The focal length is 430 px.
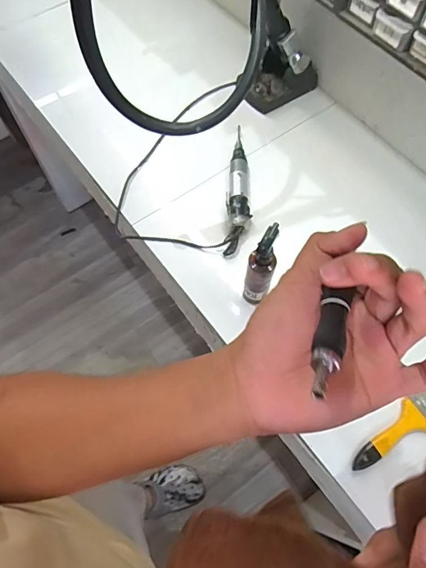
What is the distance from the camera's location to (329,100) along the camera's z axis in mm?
817

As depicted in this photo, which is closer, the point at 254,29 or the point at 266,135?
the point at 254,29

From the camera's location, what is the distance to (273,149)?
0.78 meters

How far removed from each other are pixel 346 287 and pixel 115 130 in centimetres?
124.5

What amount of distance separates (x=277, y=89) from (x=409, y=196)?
12.38 inches

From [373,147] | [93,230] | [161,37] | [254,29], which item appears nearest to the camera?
[254,29]

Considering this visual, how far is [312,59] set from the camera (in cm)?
75.2

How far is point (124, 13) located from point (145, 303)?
0.86 meters

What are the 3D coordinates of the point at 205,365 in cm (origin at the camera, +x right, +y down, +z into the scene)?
(-0.5, 5.3, 27.8)

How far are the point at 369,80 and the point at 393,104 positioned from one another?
0.197 feet

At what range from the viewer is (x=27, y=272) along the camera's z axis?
4.938 ft

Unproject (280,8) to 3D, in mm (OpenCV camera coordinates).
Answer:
(106, -434, 670)

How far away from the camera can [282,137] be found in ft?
2.62

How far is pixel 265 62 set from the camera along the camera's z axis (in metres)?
0.81

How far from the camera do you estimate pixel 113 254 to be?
5.040ft

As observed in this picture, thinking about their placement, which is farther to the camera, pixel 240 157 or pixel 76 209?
pixel 76 209

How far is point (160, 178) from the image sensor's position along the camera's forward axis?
2.439ft

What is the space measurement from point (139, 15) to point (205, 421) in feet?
3.49

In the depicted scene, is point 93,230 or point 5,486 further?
point 93,230

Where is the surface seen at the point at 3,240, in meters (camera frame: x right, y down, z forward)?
(-0.766, -0.159, 1.559)

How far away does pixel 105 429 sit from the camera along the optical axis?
28.4cm

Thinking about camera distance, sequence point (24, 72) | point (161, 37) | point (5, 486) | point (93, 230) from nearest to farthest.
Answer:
1. point (5, 486)
2. point (161, 37)
3. point (24, 72)
4. point (93, 230)

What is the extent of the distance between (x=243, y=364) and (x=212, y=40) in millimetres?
1117
